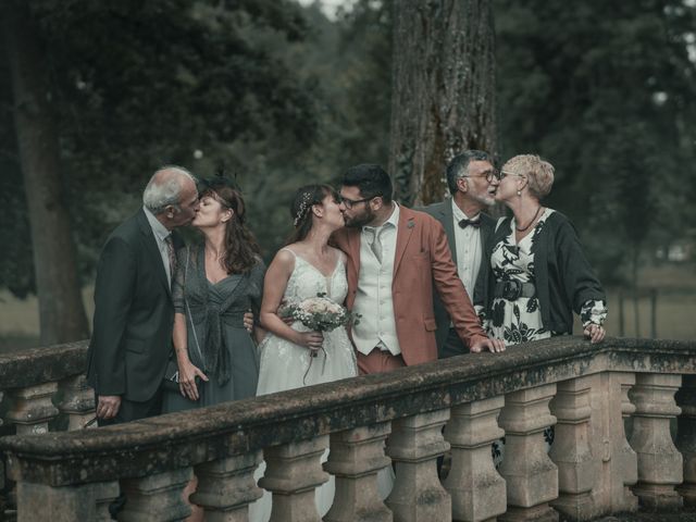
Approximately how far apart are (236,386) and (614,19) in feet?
89.9

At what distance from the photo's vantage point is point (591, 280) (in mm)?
6434

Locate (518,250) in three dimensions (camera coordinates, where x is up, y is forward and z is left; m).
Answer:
(0.06, 6.69, -0.91)

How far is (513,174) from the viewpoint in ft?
22.0

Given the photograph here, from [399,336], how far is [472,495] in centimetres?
122

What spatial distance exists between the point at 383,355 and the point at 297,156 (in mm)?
15858

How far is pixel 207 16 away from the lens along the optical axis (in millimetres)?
22109

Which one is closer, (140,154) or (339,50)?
(140,154)

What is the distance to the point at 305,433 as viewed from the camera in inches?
179

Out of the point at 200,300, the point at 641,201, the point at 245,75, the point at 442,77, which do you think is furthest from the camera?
the point at 641,201

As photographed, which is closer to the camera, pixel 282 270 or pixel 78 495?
pixel 78 495

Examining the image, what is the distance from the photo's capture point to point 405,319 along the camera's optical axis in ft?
21.1

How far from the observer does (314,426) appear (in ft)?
15.1

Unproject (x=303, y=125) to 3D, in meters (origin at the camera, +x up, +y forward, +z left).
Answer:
(2.19, 20.23, 0.71)

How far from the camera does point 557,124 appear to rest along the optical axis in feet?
109

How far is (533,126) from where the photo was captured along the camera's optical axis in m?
32.8

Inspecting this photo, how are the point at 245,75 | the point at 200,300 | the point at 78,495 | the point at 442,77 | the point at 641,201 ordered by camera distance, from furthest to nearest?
the point at 641,201 > the point at 245,75 > the point at 442,77 > the point at 200,300 > the point at 78,495

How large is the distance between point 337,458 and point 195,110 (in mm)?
15682

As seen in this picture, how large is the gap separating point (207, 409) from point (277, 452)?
0.37 m

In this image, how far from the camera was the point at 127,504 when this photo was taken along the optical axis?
411 centimetres

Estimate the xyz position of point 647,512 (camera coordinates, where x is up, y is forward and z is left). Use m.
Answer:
(-1.29, 6.43, -1.54)

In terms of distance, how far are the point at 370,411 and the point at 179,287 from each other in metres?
1.48

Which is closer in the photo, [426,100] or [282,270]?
[282,270]
